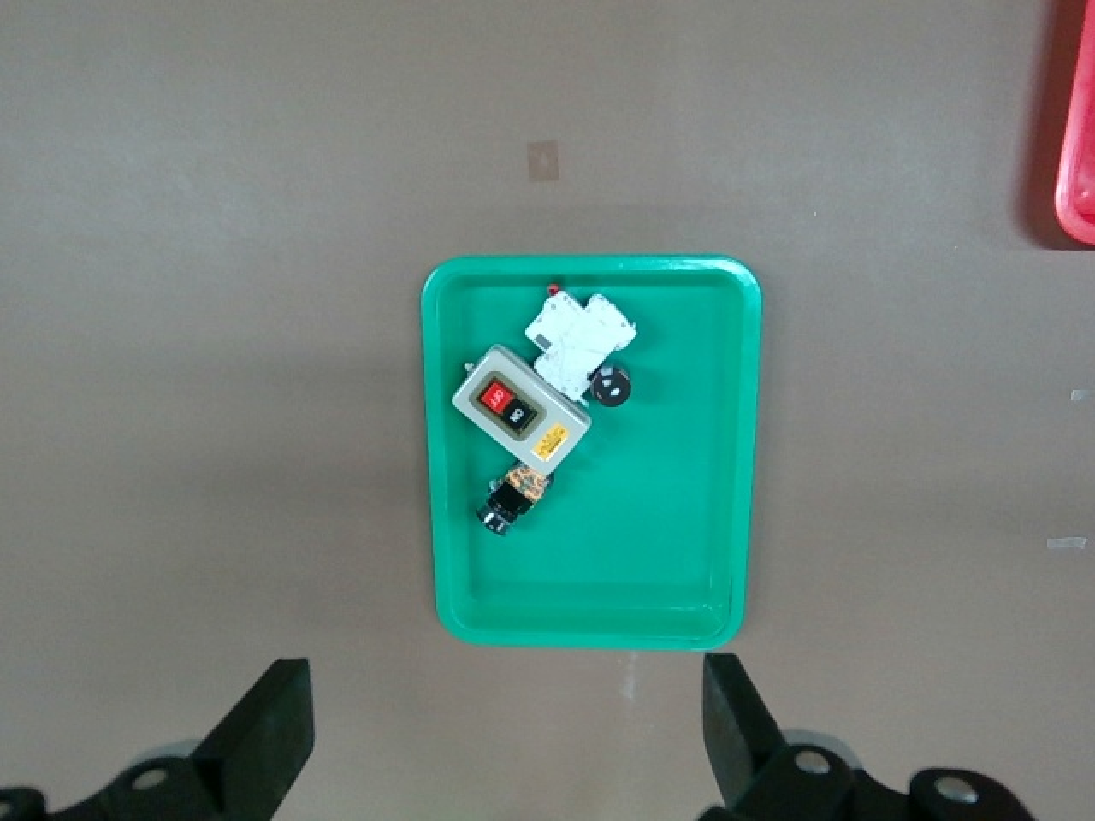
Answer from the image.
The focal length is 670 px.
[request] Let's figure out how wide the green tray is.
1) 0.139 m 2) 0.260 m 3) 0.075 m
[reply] 2) 0.260 m
